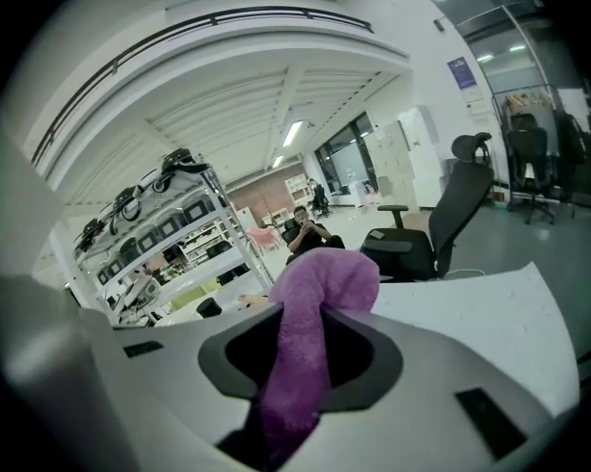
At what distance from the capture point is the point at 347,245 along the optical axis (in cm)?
249.7

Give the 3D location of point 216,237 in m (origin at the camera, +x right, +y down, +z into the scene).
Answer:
(-3.314, 0.068, 5.739)

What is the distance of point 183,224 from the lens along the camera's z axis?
1.136m

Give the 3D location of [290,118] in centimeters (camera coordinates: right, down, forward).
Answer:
(-13.5, -258.5, 270.0)

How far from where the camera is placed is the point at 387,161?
2308 millimetres

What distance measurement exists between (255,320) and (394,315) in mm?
297

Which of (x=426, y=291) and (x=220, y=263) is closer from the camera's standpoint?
(x=426, y=291)

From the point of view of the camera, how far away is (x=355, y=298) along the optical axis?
0.333 ft

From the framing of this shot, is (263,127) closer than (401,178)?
No

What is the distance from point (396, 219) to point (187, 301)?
2.675 metres

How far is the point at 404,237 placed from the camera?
901mm

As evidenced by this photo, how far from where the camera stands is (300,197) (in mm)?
5311

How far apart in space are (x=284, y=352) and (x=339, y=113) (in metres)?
4.572

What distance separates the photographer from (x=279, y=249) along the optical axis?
4.109 metres

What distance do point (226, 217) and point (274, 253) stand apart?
294.5 centimetres

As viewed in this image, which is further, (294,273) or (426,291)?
(426,291)

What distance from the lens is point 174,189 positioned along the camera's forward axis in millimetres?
1131
